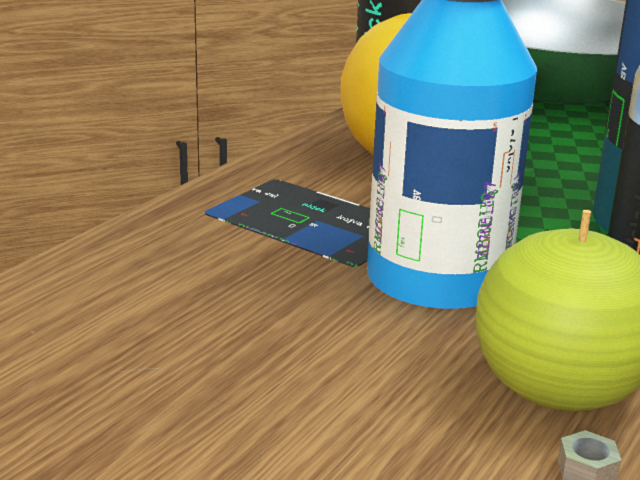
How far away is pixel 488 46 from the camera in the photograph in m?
0.36

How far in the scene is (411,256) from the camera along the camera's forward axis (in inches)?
15.19

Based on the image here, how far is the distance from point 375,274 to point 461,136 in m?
0.07

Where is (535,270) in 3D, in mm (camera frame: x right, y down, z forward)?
(66, 9, 312)

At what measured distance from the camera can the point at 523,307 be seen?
30.9 centimetres

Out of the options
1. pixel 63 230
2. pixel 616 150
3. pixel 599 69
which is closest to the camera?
pixel 616 150

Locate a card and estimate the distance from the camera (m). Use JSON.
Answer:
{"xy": [301, 220], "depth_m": 0.461}

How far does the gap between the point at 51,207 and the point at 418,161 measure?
1185 millimetres

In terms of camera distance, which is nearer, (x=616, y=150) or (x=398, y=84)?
(x=398, y=84)

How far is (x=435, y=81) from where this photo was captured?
0.35 metres

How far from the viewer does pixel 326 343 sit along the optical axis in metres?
0.37

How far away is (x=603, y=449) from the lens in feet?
1.00

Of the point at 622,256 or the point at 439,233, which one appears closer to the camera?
the point at 622,256

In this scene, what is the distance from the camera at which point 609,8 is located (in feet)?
2.30

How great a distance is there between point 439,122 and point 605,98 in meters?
0.29

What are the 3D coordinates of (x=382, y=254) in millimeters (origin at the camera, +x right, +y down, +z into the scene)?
(24, 6, 396)

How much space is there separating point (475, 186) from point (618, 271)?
0.08 meters

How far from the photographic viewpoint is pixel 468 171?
36.7 centimetres
